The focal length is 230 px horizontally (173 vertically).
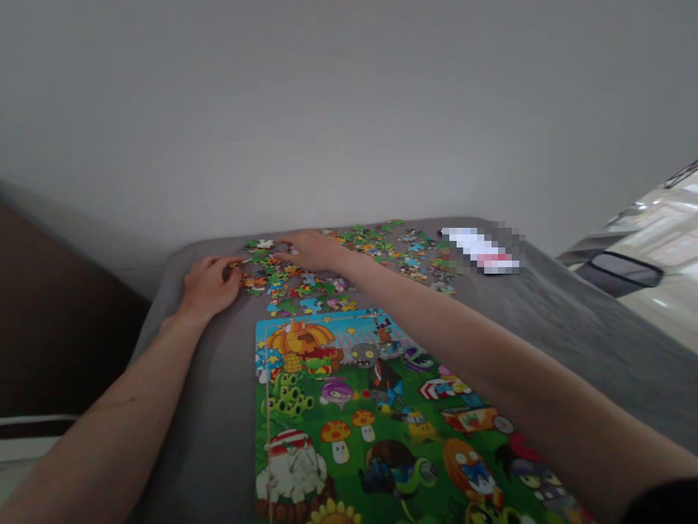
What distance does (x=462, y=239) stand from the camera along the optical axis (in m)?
0.484

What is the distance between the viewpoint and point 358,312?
0.345 m

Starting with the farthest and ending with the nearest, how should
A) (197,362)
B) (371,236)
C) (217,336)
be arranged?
(371,236) > (217,336) > (197,362)

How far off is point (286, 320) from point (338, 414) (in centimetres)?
14.7

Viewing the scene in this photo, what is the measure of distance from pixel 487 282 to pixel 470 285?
0.033 metres

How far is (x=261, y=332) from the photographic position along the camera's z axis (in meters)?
0.296

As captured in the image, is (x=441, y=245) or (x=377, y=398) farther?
(x=441, y=245)

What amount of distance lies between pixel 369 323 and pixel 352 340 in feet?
0.133

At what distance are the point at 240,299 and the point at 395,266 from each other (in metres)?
0.273

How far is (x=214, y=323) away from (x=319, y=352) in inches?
5.98

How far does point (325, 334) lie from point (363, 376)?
0.076 metres

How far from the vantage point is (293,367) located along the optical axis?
0.268 m

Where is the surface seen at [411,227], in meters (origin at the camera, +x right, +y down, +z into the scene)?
(0.131, -0.099, 0.530)

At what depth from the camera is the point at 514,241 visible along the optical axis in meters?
0.557

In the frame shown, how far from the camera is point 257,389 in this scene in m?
0.240

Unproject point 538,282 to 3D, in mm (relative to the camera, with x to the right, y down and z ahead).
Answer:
(305, 45, 438)

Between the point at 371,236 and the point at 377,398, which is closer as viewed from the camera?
the point at 377,398

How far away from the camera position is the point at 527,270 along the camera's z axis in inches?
18.04

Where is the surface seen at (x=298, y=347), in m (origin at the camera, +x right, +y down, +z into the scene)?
(-0.066, 0.145, 0.289)

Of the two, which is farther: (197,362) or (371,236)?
(371,236)

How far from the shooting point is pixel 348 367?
28.0 cm

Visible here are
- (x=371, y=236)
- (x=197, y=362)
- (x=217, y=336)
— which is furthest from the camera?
(x=371, y=236)

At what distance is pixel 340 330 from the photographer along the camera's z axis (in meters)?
0.318
